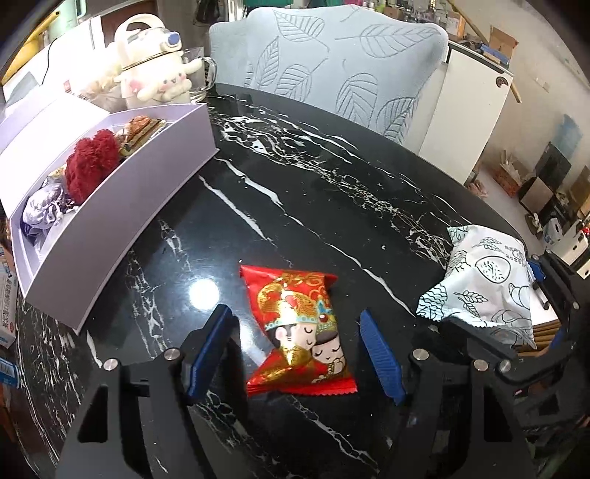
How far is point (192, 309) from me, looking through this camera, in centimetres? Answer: 12.4 cm
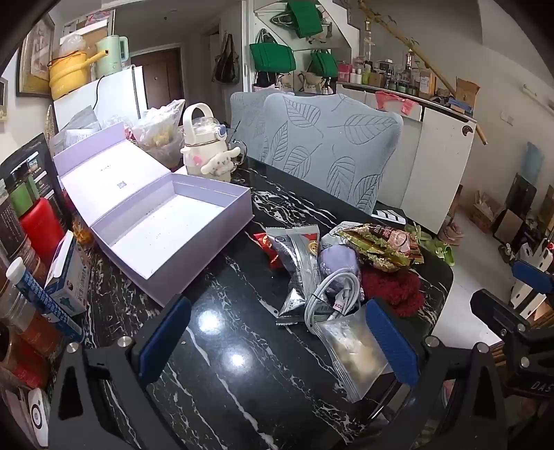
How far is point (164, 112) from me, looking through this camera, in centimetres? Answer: 47.9 cm
